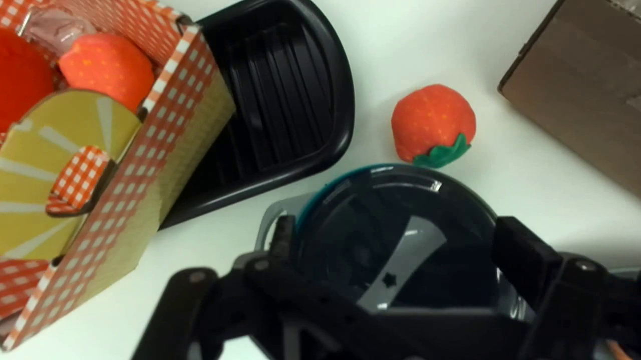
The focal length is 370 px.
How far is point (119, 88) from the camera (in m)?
0.254
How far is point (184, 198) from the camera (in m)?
0.302
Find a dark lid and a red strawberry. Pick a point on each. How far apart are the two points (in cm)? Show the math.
Dark lid: at (378, 227), depth ≈ 17.9 cm
Red strawberry: at (433, 120), depth ≈ 23.0 cm
Gap across the image ≈ 7.4 cm
Depth gap = 23.0 − 17.9 = 5.1 cm
Straight-line distance = √(gap across the image² + depth gap²) = √(7.4² + 5.1²) = 9.0 cm
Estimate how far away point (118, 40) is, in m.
0.254
